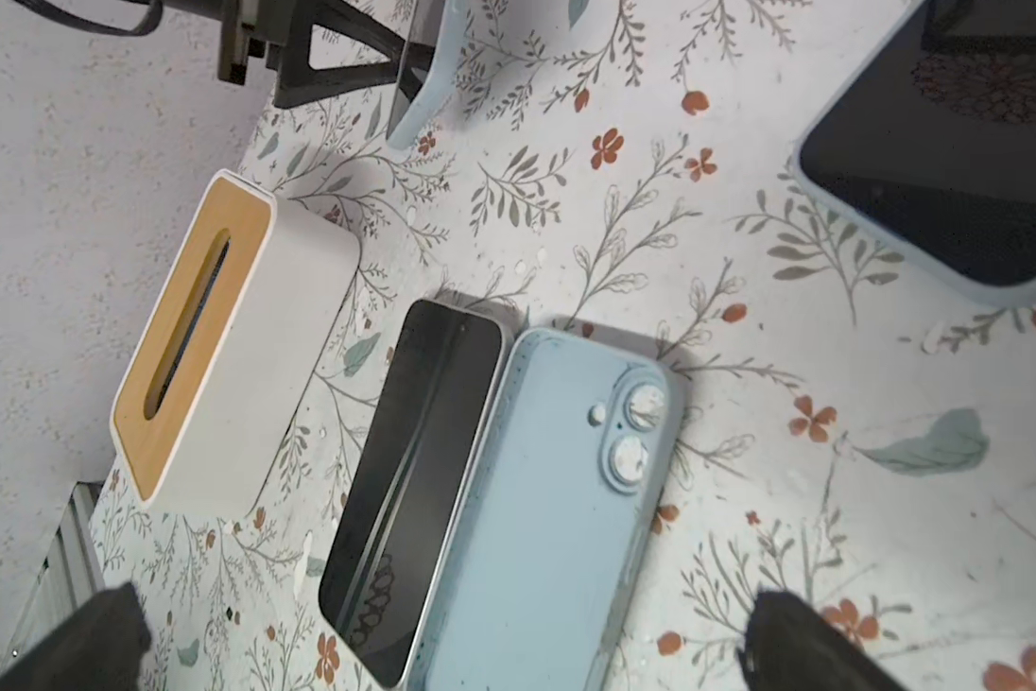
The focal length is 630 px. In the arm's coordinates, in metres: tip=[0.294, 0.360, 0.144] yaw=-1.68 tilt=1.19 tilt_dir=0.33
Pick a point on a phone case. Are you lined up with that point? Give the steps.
Phone case: pixel (553, 525)
Going straight down, the gripper lands at: (794, 656)
Error right in the picture ≈ -0.073 m
Error up in the picture ≈ 0.039 m
Picture right, in the arm's axes = (cos(yaw), sin(yaw)) = (cos(-1.68), sin(-1.68)) = (-0.109, -0.994)
Picture up, in the arm's axes = (-sin(yaw), cos(yaw)) = (0.994, -0.109)
Move = error right × picture right + error up × picture up = -0.073 × (-0.109, -0.994) + 0.039 × (0.994, -0.109) = (0.047, 0.068) m
New position = tip + move = (0.294, 0.360) + (0.047, 0.068) = (0.341, 0.428) m
Distance to move = √(0.047² + 0.068²) = 0.083 m
Lined up (within 0.02 m)? 0.083 ≥ 0.02, so no
